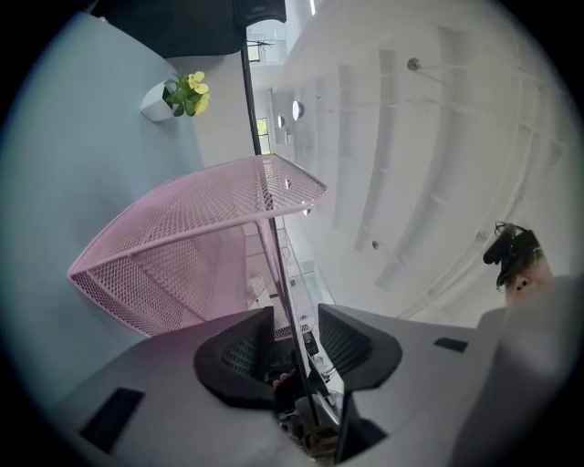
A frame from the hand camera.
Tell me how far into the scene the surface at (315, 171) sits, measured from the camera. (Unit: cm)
About 509.5 centimetres from the camera.
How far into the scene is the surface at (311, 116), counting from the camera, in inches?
Close to 160.3 inches.
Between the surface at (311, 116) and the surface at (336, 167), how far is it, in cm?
Roughly 228.8 centimetres.
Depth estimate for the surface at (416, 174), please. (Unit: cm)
I'd estimate 185.9 centimetres.
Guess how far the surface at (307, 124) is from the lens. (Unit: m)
I'd say 4.517 metres.
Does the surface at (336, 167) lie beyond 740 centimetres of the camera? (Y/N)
N
